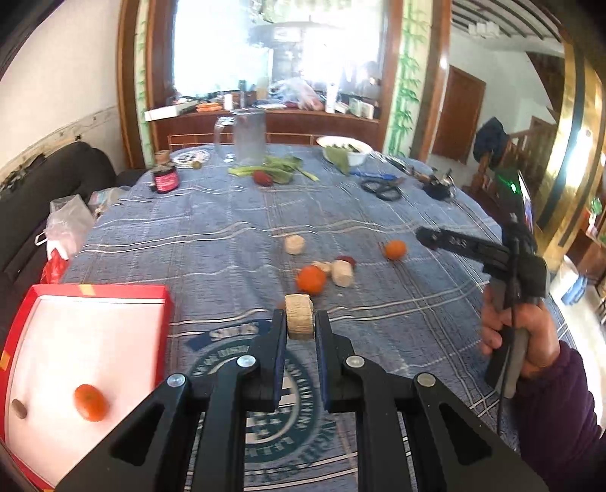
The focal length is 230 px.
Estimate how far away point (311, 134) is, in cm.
95.1
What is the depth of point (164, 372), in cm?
17.3
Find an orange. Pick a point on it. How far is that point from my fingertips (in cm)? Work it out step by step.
Where the fingertips would meet: pixel (300, 317), depth ≈ 13.1 cm
Orange: pixel (310, 279), depth ≈ 24.9 cm
Forward = object depth - fingertip depth = 24.9 - 13.1 = 11.8 cm
Right of the fingertips ≈ 1.0 cm
Down from the fingertips ≈ -1.0 cm
Straight-line distance = sqrt(forward^2 + right^2 + down^2) = sqrt(11.8^2 + 1.0^2 + (-1.0)^2) = 11.9 cm
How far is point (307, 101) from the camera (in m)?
0.87
